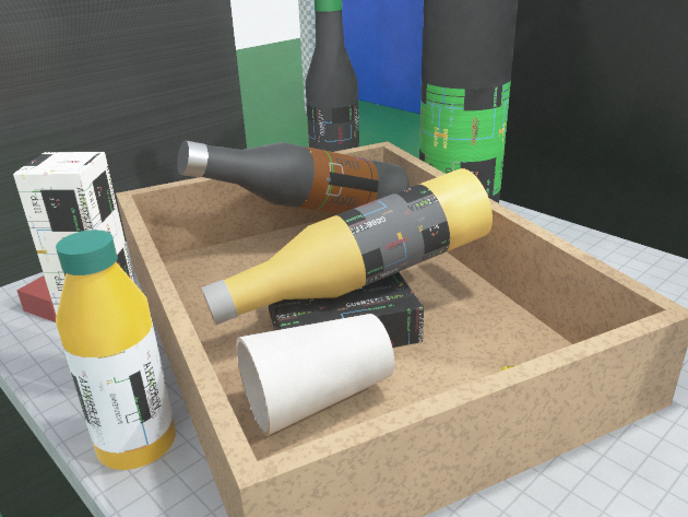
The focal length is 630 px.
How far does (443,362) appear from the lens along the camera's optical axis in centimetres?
47.6

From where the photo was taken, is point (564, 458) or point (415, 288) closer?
point (564, 458)

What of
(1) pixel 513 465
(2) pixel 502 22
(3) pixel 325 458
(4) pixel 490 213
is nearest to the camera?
(3) pixel 325 458

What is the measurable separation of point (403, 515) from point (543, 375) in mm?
111

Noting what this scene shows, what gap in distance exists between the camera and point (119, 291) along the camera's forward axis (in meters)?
0.354

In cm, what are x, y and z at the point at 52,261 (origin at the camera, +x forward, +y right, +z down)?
(41.0, -19.1, 0.2)

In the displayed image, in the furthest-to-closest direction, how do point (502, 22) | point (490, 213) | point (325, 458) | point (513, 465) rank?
point (502, 22)
point (490, 213)
point (513, 465)
point (325, 458)

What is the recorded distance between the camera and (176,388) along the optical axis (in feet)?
1.523

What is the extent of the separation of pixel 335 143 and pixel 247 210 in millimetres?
135

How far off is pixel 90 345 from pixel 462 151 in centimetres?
40.6

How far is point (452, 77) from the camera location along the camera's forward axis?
0.591 m

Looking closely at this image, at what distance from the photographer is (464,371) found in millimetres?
466

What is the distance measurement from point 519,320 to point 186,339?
27.7cm

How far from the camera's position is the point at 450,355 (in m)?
0.483

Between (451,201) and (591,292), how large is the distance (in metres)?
0.123

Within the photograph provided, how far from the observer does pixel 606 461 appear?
390 mm

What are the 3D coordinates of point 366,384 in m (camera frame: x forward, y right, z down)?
(0.419, 0.015, 0.084)

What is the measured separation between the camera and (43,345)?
51.7cm

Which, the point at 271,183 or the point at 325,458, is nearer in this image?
the point at 325,458

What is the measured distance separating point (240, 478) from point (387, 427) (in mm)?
76

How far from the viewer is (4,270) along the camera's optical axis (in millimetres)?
903

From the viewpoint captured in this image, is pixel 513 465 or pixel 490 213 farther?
pixel 490 213

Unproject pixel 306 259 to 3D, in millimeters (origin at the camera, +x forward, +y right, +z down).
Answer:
(462, -28, 1)
